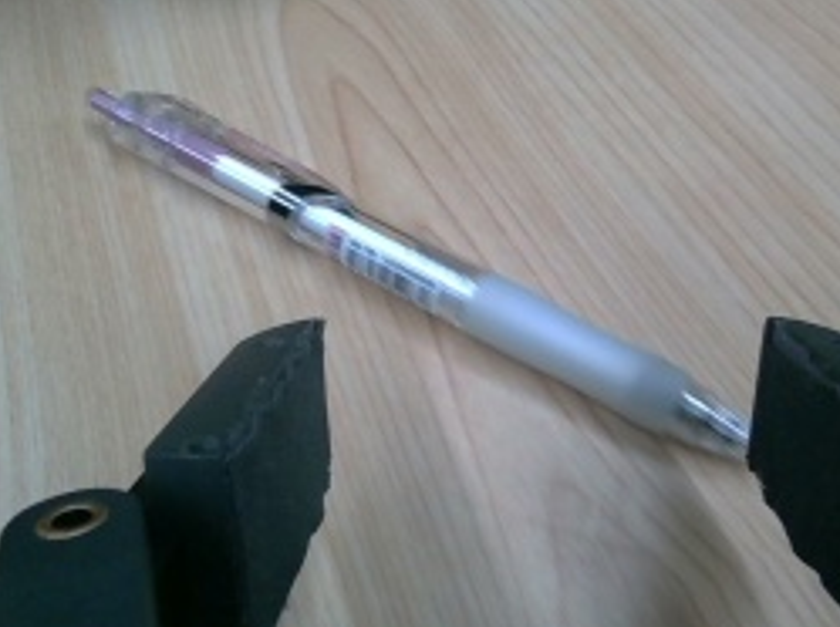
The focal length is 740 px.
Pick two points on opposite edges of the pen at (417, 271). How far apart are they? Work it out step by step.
True span ≈ 1.0 cm
Edge pixels: (403, 299), (430, 249)
Apparent span = sqrt((430 - 403)^2 + (299 - 249)^2) = 57 px
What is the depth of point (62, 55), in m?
0.17
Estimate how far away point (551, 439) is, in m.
0.12
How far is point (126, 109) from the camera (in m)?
0.15
